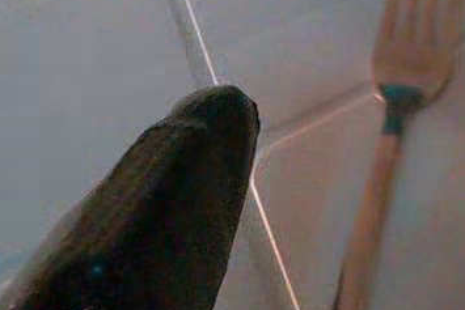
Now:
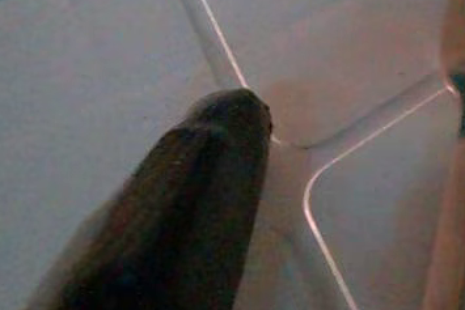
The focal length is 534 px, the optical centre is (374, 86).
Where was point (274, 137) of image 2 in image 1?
hidden
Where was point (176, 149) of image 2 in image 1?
on the gripper
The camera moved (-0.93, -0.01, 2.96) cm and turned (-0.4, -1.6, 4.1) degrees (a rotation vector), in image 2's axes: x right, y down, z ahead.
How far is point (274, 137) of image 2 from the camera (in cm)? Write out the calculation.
In image 1: hidden, so can't triangulate
Depth ≈ 11.2 cm
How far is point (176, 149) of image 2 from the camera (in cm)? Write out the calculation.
In image 1: it moves with the camera, so can't triangulate
Depth ≈ 7.4 cm
